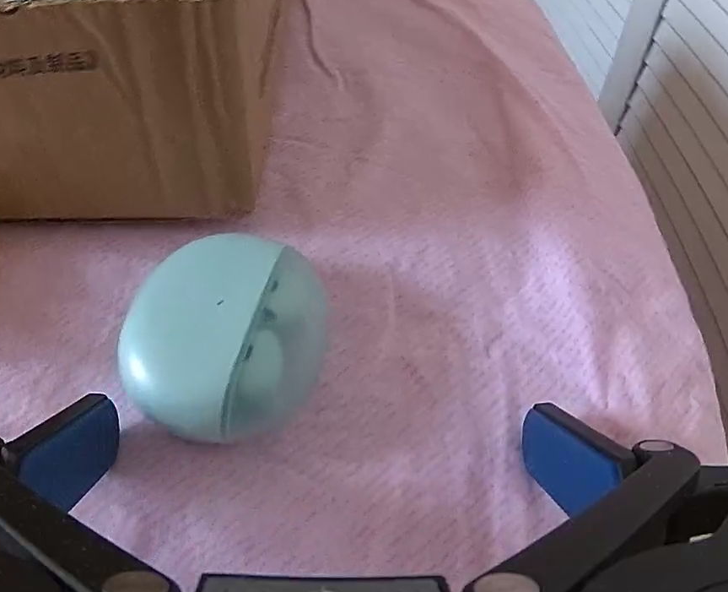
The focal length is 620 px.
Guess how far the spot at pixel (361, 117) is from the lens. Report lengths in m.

0.228 meters.

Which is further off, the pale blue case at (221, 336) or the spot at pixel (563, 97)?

The spot at pixel (563, 97).

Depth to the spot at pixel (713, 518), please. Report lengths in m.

0.082 meters.

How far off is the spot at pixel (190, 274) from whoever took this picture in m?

0.148 meters.

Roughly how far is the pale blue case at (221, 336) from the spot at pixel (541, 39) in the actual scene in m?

0.224 meters.

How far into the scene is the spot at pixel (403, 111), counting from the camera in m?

0.230 meters.

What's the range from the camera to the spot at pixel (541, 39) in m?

0.276 meters.

